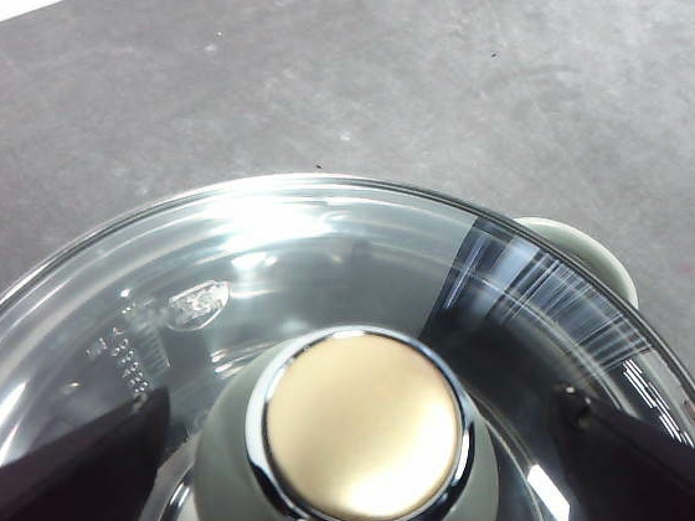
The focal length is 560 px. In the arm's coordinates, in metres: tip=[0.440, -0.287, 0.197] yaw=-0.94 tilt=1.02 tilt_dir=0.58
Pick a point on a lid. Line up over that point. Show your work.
Lid: at (171, 297)
Going straight down, the gripper lands at: (361, 402)
Offset right in the image: about -0.064 m
Offset up in the image: about 0.060 m
Image right, in the arm's axes = (cos(yaw), sin(yaw)) = (cos(-0.94), sin(-0.94)) = (0.590, -0.808)
Image up, in the arm's axes = (-sin(yaw), cos(yaw)) = (0.808, 0.590)
Move = offset right * image right + offset up * image up = -0.064 * (0.590, -0.808) + 0.060 * (0.808, 0.590) = (0.011, 0.087) m
Goal = tip + move = (0.440, -0.287) + (0.011, 0.087) = (0.451, -0.200) m
Distance to move = sqrt(0.011^2 + 0.087^2) = 0.088 m
Lined up before moving (within 0.02 m)? 0.088 >= 0.02, so no
